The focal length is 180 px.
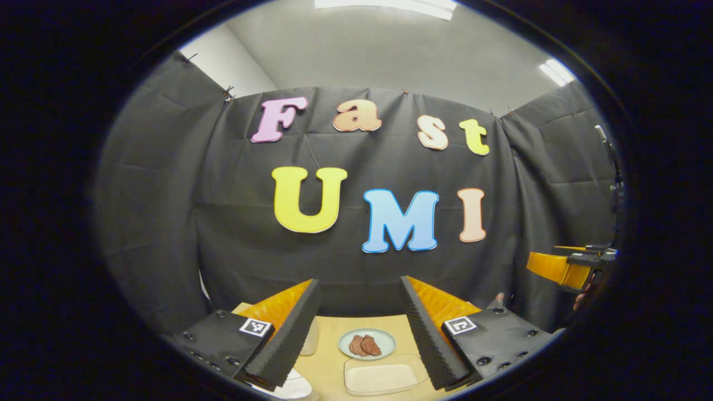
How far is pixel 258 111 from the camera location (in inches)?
32.79

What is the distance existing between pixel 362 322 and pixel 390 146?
98.3 centimetres

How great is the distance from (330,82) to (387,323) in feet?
9.733

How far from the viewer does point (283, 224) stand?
30.68 inches

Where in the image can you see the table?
(328, 362)

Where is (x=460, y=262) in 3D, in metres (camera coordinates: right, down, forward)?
(0.519, 0.335, 0.734)

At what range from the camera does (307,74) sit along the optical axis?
5.952 ft

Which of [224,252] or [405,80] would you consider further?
[405,80]

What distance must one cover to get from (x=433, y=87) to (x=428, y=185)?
2.034 meters

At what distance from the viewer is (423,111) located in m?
0.868

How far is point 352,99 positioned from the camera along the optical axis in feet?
2.894

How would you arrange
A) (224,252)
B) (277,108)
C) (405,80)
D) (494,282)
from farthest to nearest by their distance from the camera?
1. (405,80)
2. (277,108)
3. (224,252)
4. (494,282)

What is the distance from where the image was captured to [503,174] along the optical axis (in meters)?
0.708

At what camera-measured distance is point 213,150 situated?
2.485 ft

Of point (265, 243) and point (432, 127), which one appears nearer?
point (265, 243)

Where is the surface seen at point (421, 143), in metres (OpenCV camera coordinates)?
(0.334, -0.348, 0.834)

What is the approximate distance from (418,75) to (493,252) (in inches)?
92.29

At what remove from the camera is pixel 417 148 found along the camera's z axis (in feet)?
2.731
